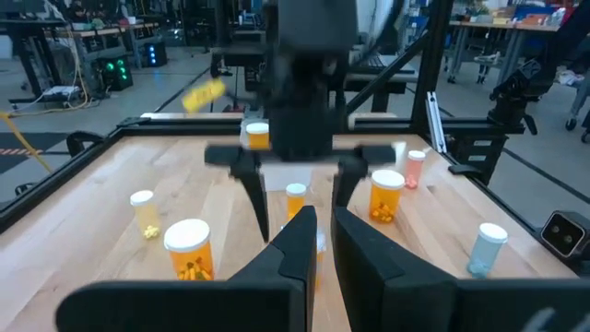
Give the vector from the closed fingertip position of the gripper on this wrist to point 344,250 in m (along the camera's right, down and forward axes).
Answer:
(0.003, 0.004, -0.023)

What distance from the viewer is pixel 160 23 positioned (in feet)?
15.217

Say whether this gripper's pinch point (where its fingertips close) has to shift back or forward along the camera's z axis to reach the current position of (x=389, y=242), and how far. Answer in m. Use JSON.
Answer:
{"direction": "back", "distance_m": 0.033}

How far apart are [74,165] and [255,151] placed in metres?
0.444

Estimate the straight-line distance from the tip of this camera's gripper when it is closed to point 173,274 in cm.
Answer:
29.2

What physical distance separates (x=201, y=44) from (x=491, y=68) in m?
4.531

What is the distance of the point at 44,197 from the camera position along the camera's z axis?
463mm

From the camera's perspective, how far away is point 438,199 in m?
0.481

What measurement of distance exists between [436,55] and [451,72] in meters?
4.280

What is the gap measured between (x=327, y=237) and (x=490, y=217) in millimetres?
252

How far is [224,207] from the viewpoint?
17.98 inches

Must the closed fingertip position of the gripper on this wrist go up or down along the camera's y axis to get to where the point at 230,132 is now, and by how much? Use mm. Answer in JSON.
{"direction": "up", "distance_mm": 108}

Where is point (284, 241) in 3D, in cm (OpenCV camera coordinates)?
(-0.3, 1.9, 7.8)

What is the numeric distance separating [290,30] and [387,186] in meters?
0.259

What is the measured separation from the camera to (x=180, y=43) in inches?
190.97

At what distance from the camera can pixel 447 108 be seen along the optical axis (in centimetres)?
312.7

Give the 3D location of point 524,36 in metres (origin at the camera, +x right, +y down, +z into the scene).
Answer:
(2.667, -1.564, 3.473)

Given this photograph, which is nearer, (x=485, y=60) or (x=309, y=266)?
(x=309, y=266)

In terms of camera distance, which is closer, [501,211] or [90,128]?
[501,211]

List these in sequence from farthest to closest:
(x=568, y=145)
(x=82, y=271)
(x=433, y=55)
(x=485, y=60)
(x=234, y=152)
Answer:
(x=485, y=60) → (x=568, y=145) → (x=433, y=55) → (x=82, y=271) → (x=234, y=152)

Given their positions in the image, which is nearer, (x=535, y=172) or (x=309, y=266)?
(x=309, y=266)

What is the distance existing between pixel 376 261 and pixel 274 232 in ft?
1.147

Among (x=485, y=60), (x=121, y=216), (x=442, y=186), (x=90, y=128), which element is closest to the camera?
(x=121, y=216)

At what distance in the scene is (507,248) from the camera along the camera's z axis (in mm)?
382

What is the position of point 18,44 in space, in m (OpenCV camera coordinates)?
(-2.971, -1.331, 3.161)

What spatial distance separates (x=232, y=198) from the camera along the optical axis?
0.478 m

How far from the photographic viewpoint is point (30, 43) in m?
3.271
